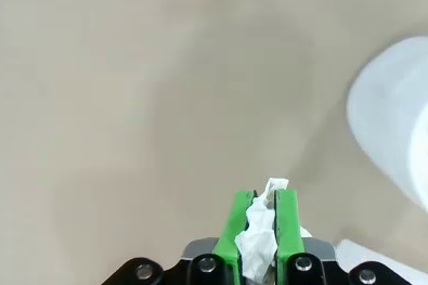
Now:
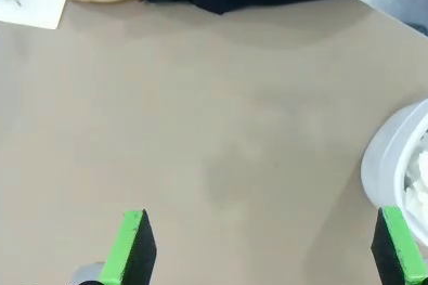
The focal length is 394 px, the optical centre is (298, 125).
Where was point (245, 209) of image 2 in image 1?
[192, 128]
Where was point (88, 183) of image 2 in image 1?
[10, 95]
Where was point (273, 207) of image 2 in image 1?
[225, 127]
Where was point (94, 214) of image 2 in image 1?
[18, 131]
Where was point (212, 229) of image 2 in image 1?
[154, 150]
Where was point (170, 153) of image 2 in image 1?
[107, 59]
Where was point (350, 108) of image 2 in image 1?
[324, 21]
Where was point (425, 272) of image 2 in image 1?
on the gripper
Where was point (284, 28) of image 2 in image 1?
out of view
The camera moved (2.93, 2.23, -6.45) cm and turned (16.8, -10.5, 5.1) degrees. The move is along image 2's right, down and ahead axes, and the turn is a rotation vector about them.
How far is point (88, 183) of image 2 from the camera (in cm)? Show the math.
In image 1: (10, 95)
Lens distortion: too large to triangulate
Estimated depth: about 40.1 cm
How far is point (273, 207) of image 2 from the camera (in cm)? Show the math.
In image 1: (225, 127)
Lens distortion: small
Without the rotation = (225, 127) rotated by (-16.8, 10.5, -5.1) degrees = (303, 249)
Disparity in y = 249 - 207 = 42 px
Pixels from centre = 249 - 125 = 124 px
Depth = (focal length * move down - pixels from centre * move ahead) / disparity = (394 * 2.23 - 124 * (-6.45)) / 42 = (878.62 - (-799.8)) / 42 = 1678.42 / 42 = 40.0 cm
